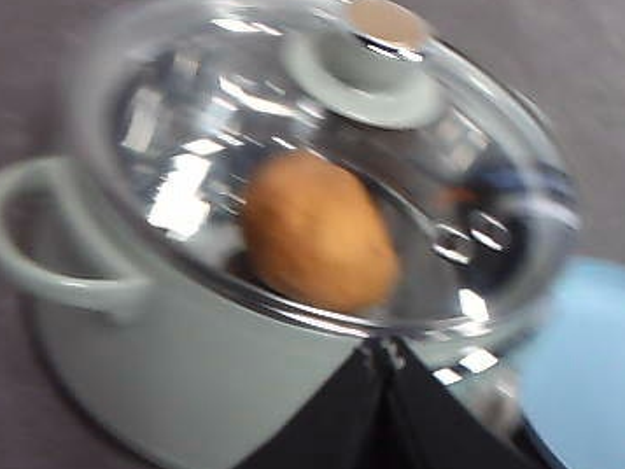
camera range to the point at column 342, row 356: 28.4 cm
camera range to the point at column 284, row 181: 38.8 cm
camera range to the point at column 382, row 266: 38.5 cm
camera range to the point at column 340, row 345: 28.2 cm
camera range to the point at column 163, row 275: 28.5 cm
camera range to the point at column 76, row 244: 30.6 cm
